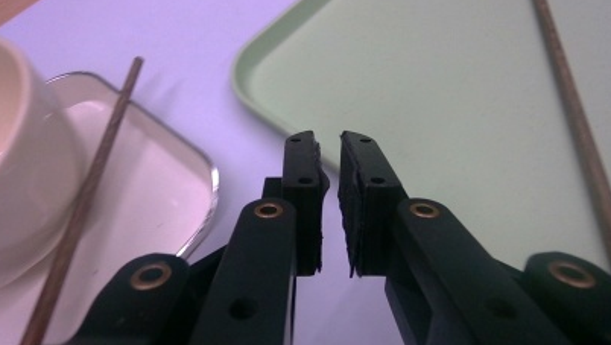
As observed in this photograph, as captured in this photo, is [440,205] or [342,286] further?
[342,286]

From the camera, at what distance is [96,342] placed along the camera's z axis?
0.154ft

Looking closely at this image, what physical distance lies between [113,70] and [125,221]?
0.120 m

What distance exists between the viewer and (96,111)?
0.210 metres

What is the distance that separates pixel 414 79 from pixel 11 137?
0.185 m

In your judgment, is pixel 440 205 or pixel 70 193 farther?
pixel 70 193

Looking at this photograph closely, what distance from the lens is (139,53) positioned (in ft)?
0.763

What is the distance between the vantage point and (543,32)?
0.640ft

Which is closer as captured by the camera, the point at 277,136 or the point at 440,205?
the point at 440,205

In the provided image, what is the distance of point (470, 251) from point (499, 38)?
18.6 cm

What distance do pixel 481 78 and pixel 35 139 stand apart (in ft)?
0.696

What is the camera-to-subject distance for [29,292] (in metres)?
0.158

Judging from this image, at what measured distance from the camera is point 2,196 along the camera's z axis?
11.3 centimetres

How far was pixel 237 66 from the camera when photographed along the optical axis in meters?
0.193

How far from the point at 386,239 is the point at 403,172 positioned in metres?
0.085

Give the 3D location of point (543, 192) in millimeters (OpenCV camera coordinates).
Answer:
(109, 9, 150)

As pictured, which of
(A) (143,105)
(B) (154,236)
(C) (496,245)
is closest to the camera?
(C) (496,245)

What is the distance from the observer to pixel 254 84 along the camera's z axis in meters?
0.199

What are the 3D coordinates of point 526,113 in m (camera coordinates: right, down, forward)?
(0.115, -0.031, 0.170)

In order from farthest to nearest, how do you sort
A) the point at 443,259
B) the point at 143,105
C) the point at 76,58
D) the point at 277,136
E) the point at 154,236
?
1. the point at 76,58
2. the point at 143,105
3. the point at 277,136
4. the point at 154,236
5. the point at 443,259

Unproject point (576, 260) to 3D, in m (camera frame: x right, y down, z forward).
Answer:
(0.051, 0.017, 0.061)

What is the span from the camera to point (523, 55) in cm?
18.9

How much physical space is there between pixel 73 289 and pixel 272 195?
0.129 m
